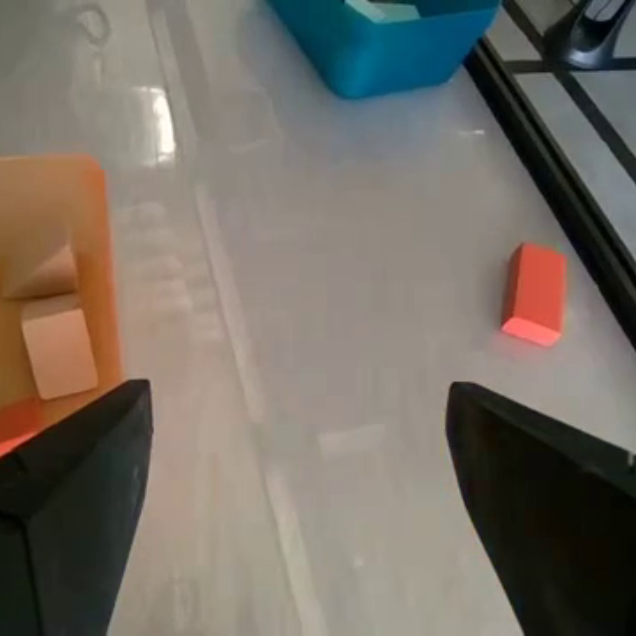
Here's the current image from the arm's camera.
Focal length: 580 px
(1) After turning the image 90 degrees clockwise, is the orange block at (530, 320) below or above the tan block at (55, 329)? Return JSON.
Solution: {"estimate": "below"}
(2) To bring the tan block at (55, 329) to the middle of the view, should the image content be dragged left or right? Return JSON.
Solution: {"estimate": "right"}
(3) Suppose the orange block at (530, 320) gets flicked horizontally so it leaves the picture as soon as possible. Does it go left or right? Return JSON.
Solution: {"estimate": "right"}
